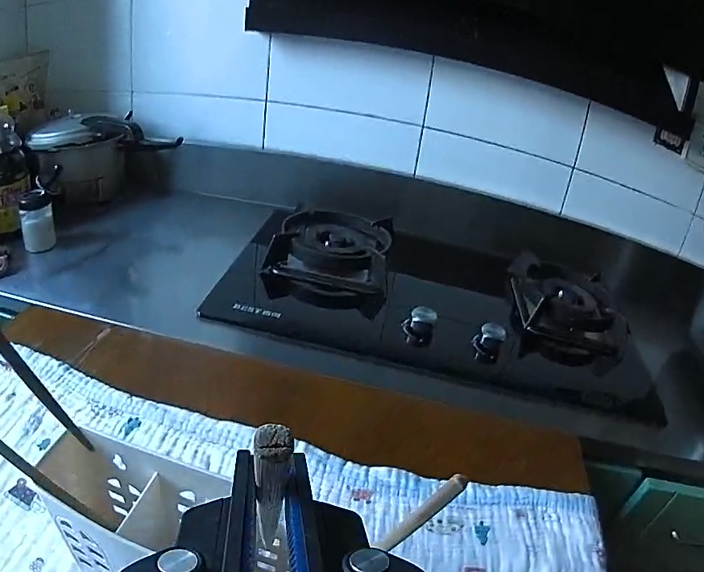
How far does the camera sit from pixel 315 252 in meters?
0.81

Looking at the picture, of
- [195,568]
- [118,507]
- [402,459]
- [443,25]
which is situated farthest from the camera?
[443,25]

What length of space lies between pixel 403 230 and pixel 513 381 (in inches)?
18.27

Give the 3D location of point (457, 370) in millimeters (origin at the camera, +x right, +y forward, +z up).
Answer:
(150, 676, -115)

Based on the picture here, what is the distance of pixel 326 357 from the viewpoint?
0.66m

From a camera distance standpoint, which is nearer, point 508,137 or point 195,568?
point 195,568

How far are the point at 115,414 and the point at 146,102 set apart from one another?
0.81 metres

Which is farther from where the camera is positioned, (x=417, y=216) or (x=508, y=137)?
(x=417, y=216)

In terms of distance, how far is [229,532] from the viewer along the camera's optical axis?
7.9 centimetres

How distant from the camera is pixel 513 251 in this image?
3.373 ft

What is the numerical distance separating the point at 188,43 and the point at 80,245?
496 millimetres

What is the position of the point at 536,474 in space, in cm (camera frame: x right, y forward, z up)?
(21.8, 50.9, -20.5)

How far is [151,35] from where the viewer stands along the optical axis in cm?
93.9

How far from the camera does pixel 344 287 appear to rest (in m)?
0.79

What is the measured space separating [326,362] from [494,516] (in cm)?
30.0

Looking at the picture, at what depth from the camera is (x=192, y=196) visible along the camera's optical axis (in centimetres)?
105.8

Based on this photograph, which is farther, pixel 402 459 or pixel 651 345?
pixel 651 345

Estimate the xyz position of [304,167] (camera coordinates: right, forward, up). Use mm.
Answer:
(-95, 1024, 249)

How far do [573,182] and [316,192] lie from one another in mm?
550

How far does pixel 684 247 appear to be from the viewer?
966mm

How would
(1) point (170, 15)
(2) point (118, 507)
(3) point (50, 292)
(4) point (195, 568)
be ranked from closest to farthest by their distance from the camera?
(4) point (195, 568) → (2) point (118, 507) → (3) point (50, 292) → (1) point (170, 15)

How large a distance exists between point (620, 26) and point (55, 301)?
107.3cm

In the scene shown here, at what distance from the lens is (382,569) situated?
7.1cm
